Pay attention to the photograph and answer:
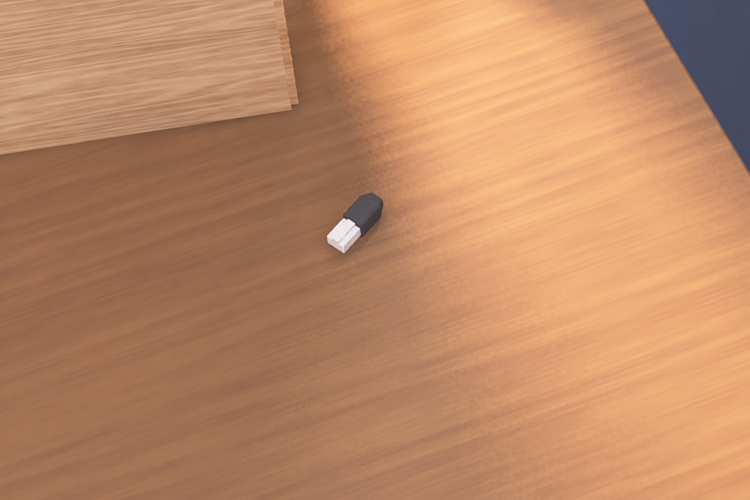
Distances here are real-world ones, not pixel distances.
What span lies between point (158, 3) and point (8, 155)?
0.154 meters

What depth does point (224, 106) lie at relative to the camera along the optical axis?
3.201 ft

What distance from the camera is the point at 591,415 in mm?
877

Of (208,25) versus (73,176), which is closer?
(208,25)

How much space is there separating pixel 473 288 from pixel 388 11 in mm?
200

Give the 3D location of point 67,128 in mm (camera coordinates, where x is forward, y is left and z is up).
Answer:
(971, 176, 69)

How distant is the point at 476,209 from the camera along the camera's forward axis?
946 mm

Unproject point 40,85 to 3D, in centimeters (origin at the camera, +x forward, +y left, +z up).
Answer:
(93.5, 18.4, 9.1)

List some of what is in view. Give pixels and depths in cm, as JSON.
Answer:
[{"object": "plug", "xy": [356, 221], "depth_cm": 93.0}]

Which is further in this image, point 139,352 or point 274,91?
point 274,91

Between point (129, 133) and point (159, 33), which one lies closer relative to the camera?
point (159, 33)

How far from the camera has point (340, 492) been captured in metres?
0.862

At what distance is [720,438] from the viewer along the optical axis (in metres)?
0.865

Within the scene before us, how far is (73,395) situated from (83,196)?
127 mm

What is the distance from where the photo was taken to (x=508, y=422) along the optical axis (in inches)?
34.53

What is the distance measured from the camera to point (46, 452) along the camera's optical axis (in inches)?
34.78

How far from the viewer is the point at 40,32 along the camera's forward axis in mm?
898

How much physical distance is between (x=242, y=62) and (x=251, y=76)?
14 millimetres
